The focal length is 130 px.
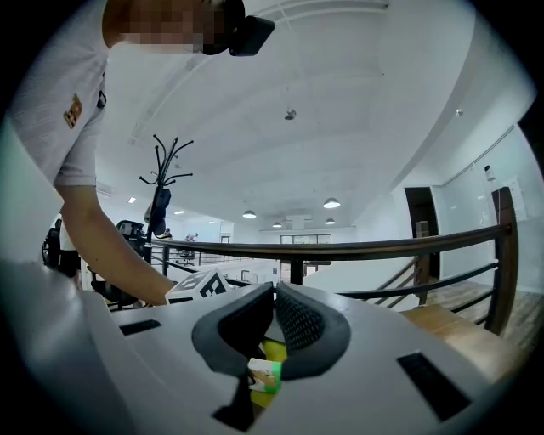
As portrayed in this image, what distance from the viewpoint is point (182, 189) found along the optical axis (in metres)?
5.76

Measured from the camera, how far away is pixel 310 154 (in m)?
3.83

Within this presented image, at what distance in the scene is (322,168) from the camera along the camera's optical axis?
4.39 m

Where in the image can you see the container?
[274,350]

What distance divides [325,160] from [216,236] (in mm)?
7133

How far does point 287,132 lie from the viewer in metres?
3.14

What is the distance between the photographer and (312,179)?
5065 millimetres

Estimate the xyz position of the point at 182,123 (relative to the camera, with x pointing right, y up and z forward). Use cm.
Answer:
(-244.9, 257.1, 258.6)

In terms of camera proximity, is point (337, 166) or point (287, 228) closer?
point (337, 166)

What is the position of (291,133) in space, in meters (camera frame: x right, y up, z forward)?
(0.528, 2.339, 3.164)

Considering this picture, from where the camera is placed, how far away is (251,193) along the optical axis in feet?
20.85

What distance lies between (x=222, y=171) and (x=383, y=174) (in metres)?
5.32

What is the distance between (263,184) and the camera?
5.62 m

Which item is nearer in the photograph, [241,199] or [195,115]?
[195,115]

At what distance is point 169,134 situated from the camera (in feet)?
9.24

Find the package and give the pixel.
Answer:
(265, 373)

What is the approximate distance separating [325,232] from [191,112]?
26.710 feet

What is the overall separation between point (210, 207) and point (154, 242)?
6409 millimetres

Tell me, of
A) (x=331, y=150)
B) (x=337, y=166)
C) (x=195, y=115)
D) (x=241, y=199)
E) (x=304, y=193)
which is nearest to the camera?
(x=195, y=115)
